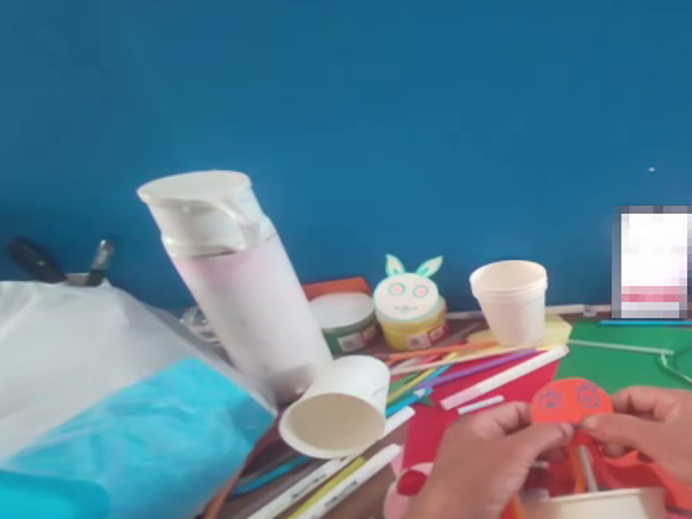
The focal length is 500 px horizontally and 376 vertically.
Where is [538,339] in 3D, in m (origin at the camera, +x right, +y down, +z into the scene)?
(0.177, 0.107, 0.471)

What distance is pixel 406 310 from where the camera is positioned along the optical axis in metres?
0.495

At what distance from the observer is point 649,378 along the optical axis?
1.271 ft

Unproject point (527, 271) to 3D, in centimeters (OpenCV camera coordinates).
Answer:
(15.9, 1.7, 45.0)

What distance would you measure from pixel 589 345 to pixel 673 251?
0.486 feet

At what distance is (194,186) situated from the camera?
384 mm

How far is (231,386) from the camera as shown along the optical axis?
1.381 feet

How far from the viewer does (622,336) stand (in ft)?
1.456

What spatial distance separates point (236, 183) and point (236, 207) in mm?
36

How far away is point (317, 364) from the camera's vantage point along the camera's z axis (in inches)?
18.77

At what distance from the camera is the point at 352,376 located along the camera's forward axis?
45.2 cm

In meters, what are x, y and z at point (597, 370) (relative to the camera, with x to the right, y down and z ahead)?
(0.214, 0.138, 0.419)

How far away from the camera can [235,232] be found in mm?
368

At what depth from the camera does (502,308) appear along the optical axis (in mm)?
455
